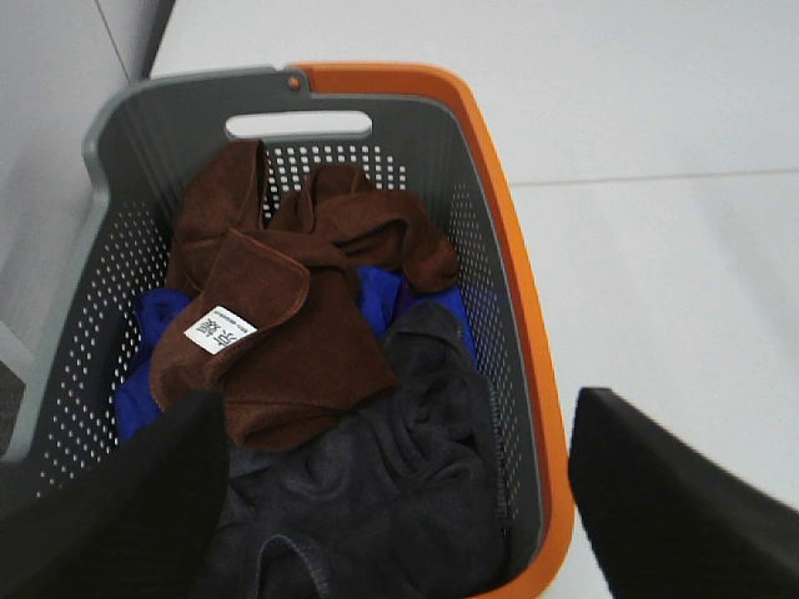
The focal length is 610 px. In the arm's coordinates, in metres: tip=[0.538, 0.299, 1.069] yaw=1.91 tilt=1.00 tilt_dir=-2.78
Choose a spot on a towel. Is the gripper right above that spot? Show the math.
Towel: at (287, 337)
Where the gripper would land: below the picture
Error right in the picture ≈ -0.068 m
Error up in the picture ≈ 0.145 m
Picture right, in the arm's axes = (cos(yaw), sin(yaw)) = (cos(1.91), sin(1.91)) = (-0.333, 0.943)
Picture up, in the arm's axes = (-sin(yaw), cos(yaw)) = (-0.943, -0.333)
Move = error right × picture right + error up × picture up = -0.068 × (-0.333, 0.943) + 0.145 × (-0.943, -0.333) = (-0.114, -0.112) m
New position = tip + move = (0.538, 0.299) + (-0.114, -0.112) = (0.424, 0.187) m
Distance to move = √((-0.114)² + (-0.112)²) = 0.160 m
Lined up (within 0.02 m)? 0.160 ≥ 0.02, so no
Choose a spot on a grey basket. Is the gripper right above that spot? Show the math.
Grey basket: at (164, 150)
Where the gripper would land: below the picture
Error right in the picture ≈ -0.180 m
Error up in the picture ≈ 0.313 m
Picture right, in the arm's axes = (cos(yaw), sin(yaw)) = (cos(1.91), sin(1.91)) = (-0.333, 0.943)
Picture up, in the arm's axes = (-sin(yaw), cos(yaw)) = (-0.943, -0.333)
Move = error right × picture right + error up × picture up = -0.180 × (-0.333, 0.943) + 0.313 × (-0.943, -0.333) = (-0.235, -0.274) m
New position = tip + move = (0.538, 0.299) + (-0.235, -0.274) = (0.303, 0.025) m
Distance to move = √((-0.235)² + (-0.274)²) = 0.361 m
Lined up (within 0.02 m)? 0.361 ≥ 0.02, so no
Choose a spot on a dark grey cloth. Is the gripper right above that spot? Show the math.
Dark grey cloth: at (375, 473)
Where the gripper would land: below the picture
Error right in the picture ≈ -0.014 m
Error up in the picture ≈ 0.077 m
Picture right, in the arm's axes = (cos(yaw), sin(yaw)) = (cos(1.91), sin(1.91)) = (-0.333, 0.943)
Picture up, in the arm's axes = (-sin(yaw), cos(yaw)) = (-0.943, -0.333)
Move = error right × picture right + error up × picture up = -0.014 × (-0.333, 0.943) + 0.077 × (-0.943, -0.333) = (-0.068, -0.039) m
New position = tip + move = (0.538, 0.299) + (-0.068, -0.039) = (0.470, 0.260) m
Distance to move = √((-0.068)² + (-0.039)²) = 0.078 m
Lined up (within 0.02 m)? 0.078 ≥ 0.02, so no
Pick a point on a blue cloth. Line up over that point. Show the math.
Blue cloth: at (149, 325)
Where the gripper would land: below the picture
Error right in the picture ≈ -0.173 m
Error up in the picture ≈ 0.180 m
Picture right, in the arm's axes = (cos(yaw), sin(yaw)) = (cos(1.91), sin(1.91)) = (-0.333, 0.943)
Picture up, in the arm's axes = (-sin(yaw), cos(yaw)) = (-0.943, -0.333)
Move = error right × picture right + error up × picture up = -0.173 × (-0.333, 0.943) + 0.180 × (-0.943, -0.333) = (-0.112, -0.223) m
New position = tip + move = (0.538, 0.299) + (-0.112, -0.223) = (0.426, 0.076) m
Distance to move = √((-0.112)² + (-0.223)²) = 0.250 m
Lined up already (within 0.02 m)? 0.250 ≥ 0.02, so no
